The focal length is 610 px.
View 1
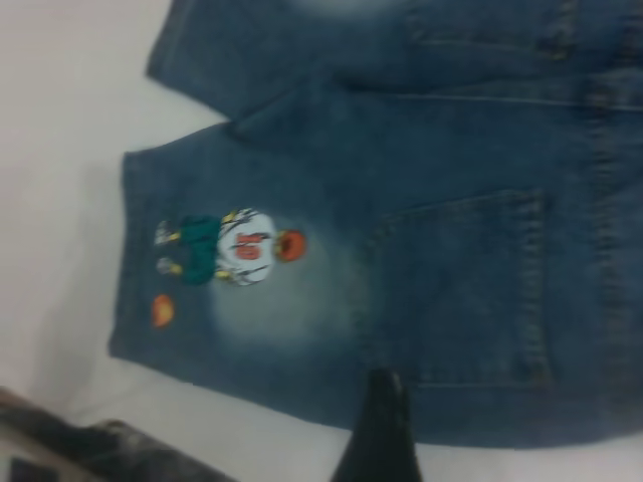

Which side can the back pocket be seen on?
right
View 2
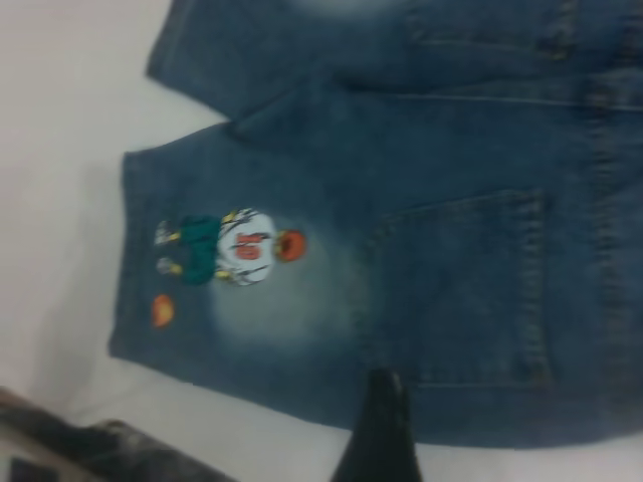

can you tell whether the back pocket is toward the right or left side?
right
